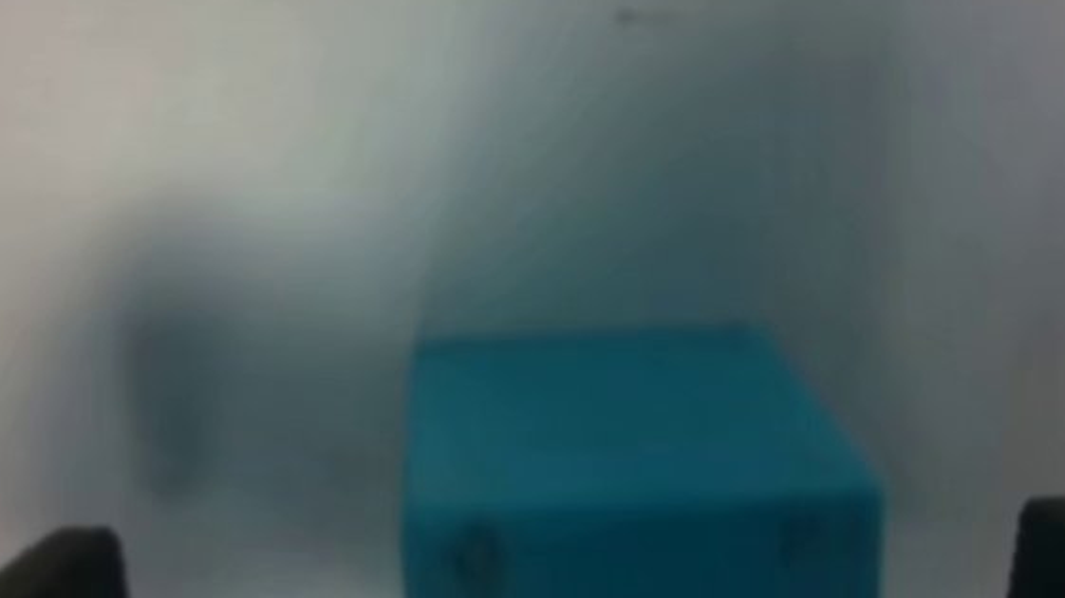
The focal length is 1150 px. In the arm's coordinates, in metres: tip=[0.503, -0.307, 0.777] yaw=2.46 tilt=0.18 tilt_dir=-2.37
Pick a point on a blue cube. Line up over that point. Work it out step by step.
Blue cube: at (640, 526)
Where the gripper would land: (544, 568)
Error right in the image ≈ 0.007 m
Error up in the image ≈ 0.013 m
Image right, in the arm's axes = (cos(yaw), sin(yaw)) = (cos(2.46), sin(2.46)) = (-0.777, 0.630)
Image up, in the arm's axes = (-sin(yaw), cos(yaw)) = (-0.630, -0.777)
Move = error right × image right + error up × image up = 0.007 × (-0.777, 0.630) + 0.013 × (-0.630, -0.777) = (-0.014, -0.006) m
Goal = tip + move = (0.503, -0.307) + (-0.014, -0.006) = (0.489, -0.313) m
Distance to move = √((-0.014)² + (-0.006)²) = 0.015 m
Lined up already (within 0.02 m)? 0.015 < 0.02, so yes
